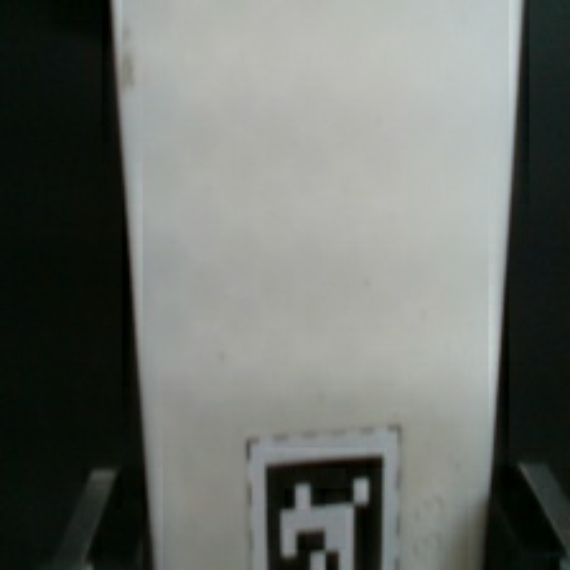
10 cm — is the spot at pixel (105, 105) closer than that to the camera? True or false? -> False.
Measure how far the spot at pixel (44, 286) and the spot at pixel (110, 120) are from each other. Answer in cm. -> 6.3 cm.
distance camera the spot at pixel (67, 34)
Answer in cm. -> 20.1 cm.
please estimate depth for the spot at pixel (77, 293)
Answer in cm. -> 22.0 cm.
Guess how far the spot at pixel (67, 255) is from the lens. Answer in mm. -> 216 mm.
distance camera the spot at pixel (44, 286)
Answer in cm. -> 21.8 cm.
